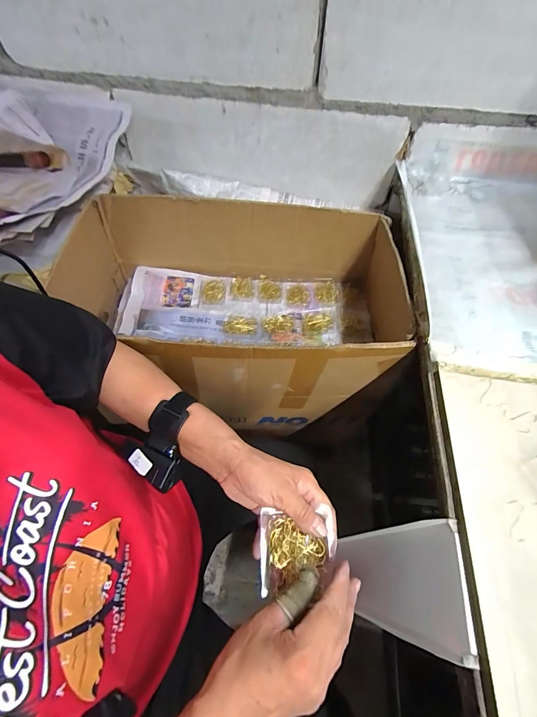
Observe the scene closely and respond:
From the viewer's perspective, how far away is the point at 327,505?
1.115ft

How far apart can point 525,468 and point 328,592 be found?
0.273 metres

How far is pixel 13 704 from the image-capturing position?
0.593ft

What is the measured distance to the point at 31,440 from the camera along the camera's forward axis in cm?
23.0

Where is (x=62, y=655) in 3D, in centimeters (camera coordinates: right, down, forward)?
(-13.2, 19.0, 21.2)

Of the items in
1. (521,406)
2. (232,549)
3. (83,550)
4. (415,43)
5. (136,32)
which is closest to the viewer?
(83,550)

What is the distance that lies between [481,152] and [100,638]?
36.98 inches

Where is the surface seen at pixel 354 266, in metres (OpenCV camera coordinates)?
(0.205, -0.219, 0.785)

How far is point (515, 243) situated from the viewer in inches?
23.35

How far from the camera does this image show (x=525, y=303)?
20.38 inches

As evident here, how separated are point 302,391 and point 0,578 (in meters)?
0.459

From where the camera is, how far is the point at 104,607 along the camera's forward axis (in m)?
0.264

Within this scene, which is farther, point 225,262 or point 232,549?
point 232,549

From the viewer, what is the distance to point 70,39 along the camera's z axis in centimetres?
61.9

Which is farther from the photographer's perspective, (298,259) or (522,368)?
(298,259)

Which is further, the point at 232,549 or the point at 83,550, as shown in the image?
the point at 232,549

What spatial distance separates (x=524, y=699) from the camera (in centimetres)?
27.4

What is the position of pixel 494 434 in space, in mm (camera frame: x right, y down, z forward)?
(275, 92, 401)

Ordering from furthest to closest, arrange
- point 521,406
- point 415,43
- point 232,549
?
point 232,549 > point 415,43 > point 521,406

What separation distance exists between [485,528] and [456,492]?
41 millimetres

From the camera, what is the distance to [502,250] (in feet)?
1.911

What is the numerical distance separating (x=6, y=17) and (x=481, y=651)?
1155 millimetres

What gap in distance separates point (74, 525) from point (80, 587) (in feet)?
0.147
